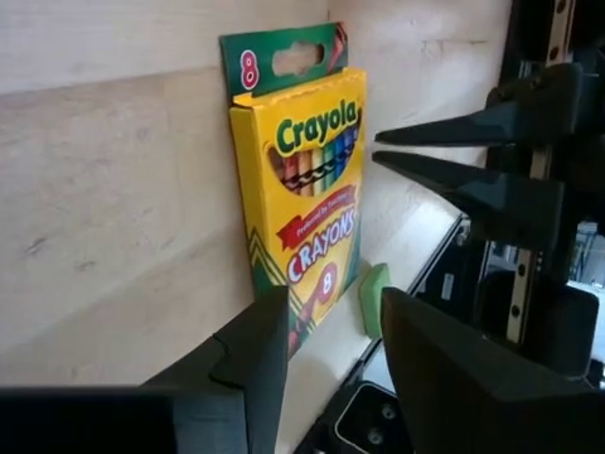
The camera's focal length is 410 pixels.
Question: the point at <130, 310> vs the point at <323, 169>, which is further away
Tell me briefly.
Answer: the point at <323, 169>

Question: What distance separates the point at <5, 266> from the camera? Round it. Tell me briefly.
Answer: About 7 centimetres.

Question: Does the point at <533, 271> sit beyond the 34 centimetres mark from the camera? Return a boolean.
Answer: false

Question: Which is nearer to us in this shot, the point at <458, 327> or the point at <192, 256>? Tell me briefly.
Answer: Should be the point at <458, 327>.

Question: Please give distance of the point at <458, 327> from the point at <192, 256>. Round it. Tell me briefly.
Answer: Just about 7 centimetres.

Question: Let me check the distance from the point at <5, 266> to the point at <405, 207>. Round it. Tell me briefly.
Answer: approx 23 centimetres

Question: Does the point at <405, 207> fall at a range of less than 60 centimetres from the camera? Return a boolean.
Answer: true

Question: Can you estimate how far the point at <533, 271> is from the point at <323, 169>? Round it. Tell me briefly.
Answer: Around 12 centimetres.

